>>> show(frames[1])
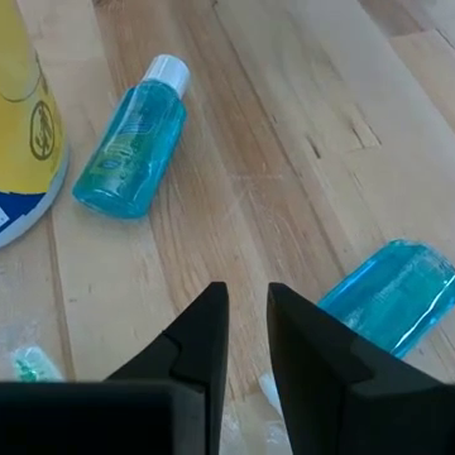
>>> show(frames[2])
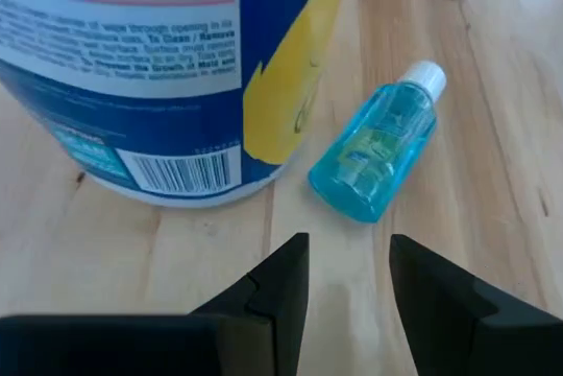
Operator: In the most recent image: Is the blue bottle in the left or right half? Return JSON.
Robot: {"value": "right"}
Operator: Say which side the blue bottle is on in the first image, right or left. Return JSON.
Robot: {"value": "left"}
